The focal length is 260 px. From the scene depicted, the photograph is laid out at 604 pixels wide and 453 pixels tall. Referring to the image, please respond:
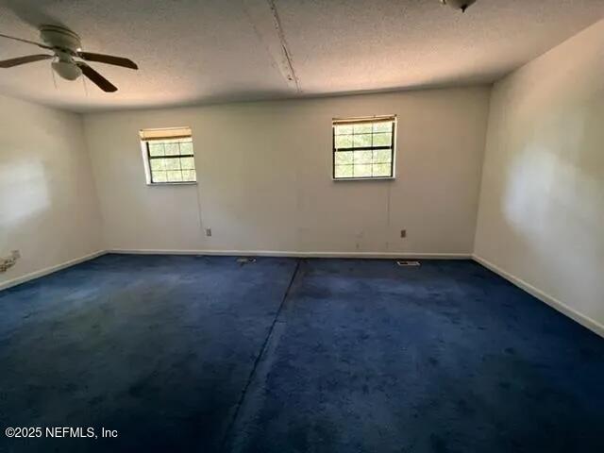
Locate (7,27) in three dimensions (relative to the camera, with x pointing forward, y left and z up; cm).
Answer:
(192, 220, 148)

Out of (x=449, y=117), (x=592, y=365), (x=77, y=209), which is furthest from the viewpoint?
(x=77, y=209)

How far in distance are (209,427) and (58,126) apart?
16.5ft

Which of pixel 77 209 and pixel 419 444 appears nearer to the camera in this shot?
pixel 419 444

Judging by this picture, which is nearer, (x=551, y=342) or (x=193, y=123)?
(x=551, y=342)

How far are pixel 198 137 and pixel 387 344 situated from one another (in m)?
4.00

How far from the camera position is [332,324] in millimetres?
2318

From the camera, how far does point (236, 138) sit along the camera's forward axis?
412 cm

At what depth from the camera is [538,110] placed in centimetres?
266

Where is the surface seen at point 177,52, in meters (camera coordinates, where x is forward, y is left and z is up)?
(2.37, 1.15, 1.61)

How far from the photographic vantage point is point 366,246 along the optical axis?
412 cm

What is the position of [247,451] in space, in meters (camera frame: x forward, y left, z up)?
(1.23, 0.26, -1.08)

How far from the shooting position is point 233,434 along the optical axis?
1.31 meters

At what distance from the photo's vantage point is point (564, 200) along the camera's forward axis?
237 cm

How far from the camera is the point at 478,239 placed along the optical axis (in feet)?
12.5

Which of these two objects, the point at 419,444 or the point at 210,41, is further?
the point at 210,41

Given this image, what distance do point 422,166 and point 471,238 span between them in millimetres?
1330

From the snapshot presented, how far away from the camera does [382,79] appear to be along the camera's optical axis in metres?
3.19

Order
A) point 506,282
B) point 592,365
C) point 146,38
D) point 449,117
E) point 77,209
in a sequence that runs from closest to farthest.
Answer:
point 592,365
point 146,38
point 506,282
point 449,117
point 77,209

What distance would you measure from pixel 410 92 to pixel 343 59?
5.07ft

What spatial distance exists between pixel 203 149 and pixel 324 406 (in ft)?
13.1

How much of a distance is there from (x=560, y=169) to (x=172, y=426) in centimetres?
367

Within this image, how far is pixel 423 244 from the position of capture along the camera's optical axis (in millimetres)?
4004
